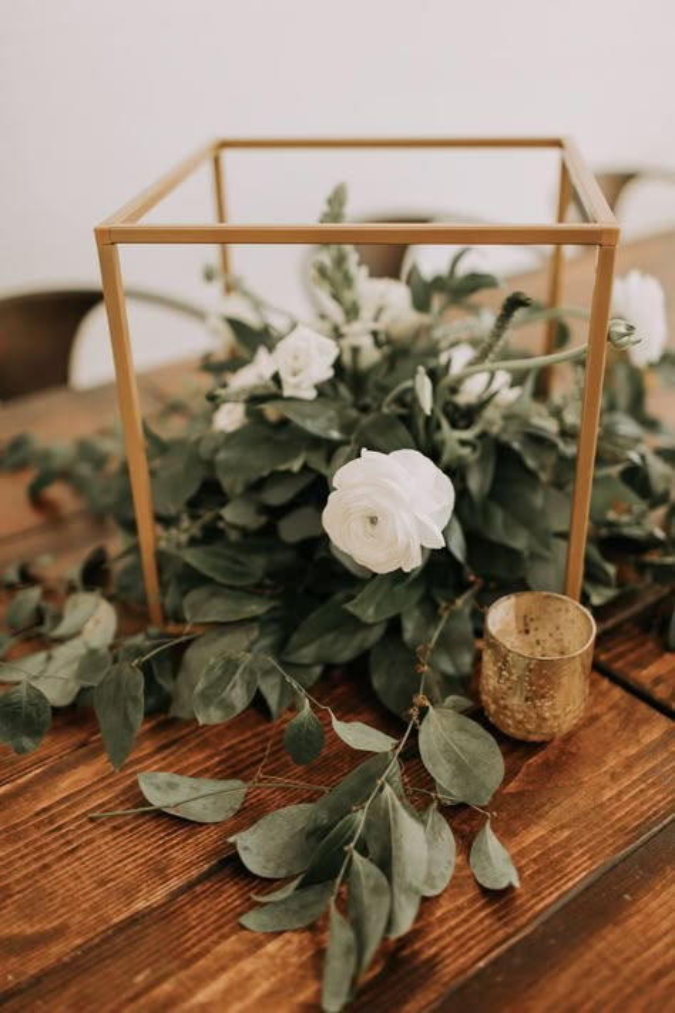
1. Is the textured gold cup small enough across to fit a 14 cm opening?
Yes
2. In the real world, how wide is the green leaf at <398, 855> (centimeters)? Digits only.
2.7
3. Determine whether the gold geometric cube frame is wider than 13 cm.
Yes
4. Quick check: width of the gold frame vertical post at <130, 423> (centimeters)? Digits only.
1.0
